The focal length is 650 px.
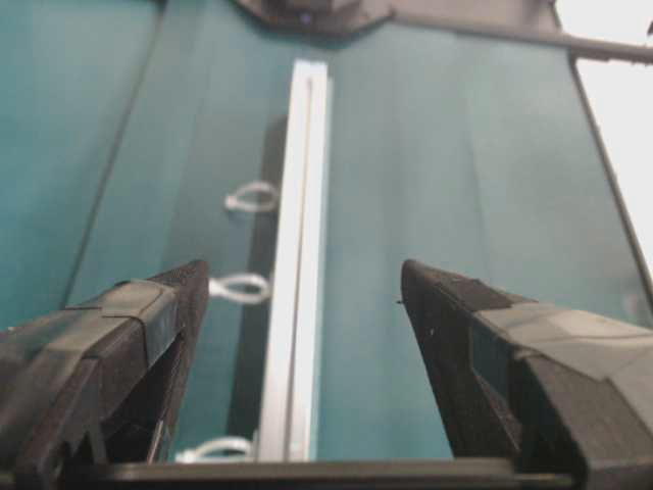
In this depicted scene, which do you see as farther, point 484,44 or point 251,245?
point 484,44

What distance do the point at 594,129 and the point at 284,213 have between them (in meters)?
0.368

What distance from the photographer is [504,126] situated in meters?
0.657

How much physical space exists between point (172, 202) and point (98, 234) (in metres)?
0.065

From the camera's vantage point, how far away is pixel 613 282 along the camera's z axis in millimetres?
553

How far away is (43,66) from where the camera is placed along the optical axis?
60.3 centimetres

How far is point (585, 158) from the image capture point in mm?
647

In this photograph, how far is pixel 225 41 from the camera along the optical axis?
0.658 metres

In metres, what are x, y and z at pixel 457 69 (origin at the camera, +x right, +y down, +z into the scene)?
(0.153, -0.184, 0.697)

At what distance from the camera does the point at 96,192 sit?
0.525 meters

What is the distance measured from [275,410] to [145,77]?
0.359 metres

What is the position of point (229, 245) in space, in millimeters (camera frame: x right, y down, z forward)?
(-68, 4, 518)

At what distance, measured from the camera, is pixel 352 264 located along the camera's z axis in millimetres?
532

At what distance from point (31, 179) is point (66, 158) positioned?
1.34 inches

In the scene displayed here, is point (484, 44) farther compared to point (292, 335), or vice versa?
point (484, 44)

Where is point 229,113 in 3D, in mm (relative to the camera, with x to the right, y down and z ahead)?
(-80, -118, 604)

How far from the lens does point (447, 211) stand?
58.1 cm

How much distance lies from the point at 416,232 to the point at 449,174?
0.082m

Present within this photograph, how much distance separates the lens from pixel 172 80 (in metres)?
0.616

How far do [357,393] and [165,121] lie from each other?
29.8 centimetres
